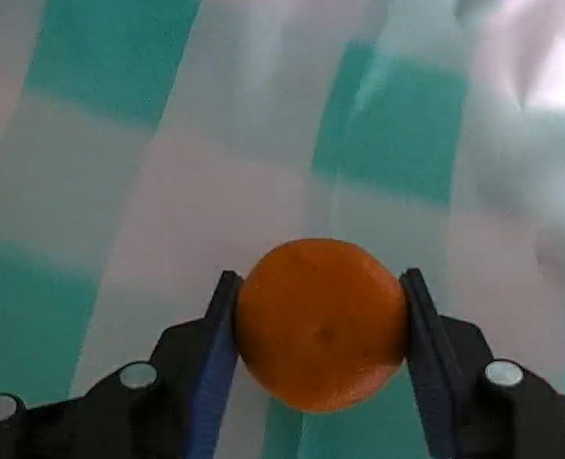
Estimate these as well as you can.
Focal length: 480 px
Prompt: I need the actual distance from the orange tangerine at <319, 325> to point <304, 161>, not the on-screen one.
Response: about 3.1 inches

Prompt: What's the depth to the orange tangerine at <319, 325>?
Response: about 3.9 inches

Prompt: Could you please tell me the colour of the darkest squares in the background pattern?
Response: Teal green

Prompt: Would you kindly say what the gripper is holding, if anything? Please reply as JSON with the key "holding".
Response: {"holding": "a round orange object that looks like a tangerine"}

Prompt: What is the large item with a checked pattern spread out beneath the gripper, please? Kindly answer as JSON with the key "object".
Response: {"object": "tablecloth"}

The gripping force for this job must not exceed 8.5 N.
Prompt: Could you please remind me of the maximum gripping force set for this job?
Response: The maximum gripping force for this job is 8.5 N.

